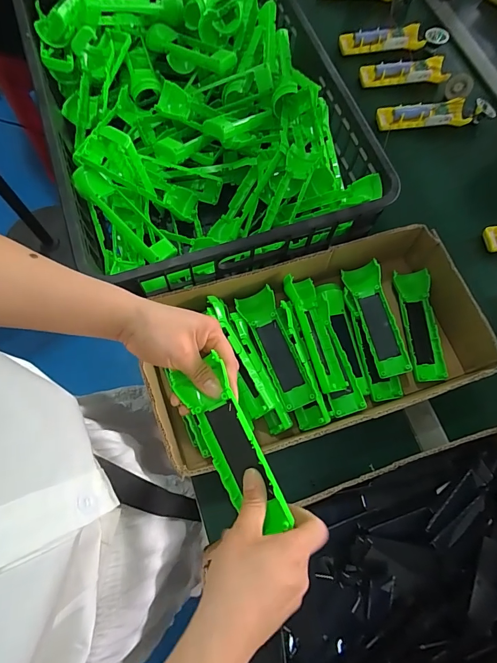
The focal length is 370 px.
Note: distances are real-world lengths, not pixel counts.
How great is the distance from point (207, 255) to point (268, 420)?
0.225m

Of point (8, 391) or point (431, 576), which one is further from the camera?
point (431, 576)

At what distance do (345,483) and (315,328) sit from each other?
20.0 cm

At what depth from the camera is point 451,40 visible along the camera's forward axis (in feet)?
2.581

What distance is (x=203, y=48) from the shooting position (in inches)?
24.21

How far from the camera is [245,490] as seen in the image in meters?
0.316

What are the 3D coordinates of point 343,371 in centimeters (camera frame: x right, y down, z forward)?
(12.7, 5.3, 49.3)

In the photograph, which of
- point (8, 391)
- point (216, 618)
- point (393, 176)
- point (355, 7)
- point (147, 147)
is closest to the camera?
point (8, 391)

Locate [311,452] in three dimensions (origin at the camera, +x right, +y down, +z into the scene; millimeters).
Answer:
(84, 162, 498)

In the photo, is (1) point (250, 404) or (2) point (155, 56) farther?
(2) point (155, 56)

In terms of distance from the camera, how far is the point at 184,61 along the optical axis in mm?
612

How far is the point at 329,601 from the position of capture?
0.399 metres

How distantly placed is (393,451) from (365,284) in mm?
236

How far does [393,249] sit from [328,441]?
299 millimetres

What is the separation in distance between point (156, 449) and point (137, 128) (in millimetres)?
499

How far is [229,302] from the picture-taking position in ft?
1.679

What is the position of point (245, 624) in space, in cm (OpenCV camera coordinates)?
(-0.2, 19.8, 25.0)

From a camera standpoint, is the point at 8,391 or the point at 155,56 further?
the point at 155,56

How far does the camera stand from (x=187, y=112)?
1.849ft

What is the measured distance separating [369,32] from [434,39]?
14.7 centimetres

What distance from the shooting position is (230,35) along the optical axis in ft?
2.034

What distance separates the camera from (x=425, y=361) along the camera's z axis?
528 mm

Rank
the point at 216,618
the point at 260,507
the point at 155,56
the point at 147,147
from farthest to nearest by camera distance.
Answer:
the point at 155,56 → the point at 147,147 → the point at 260,507 → the point at 216,618
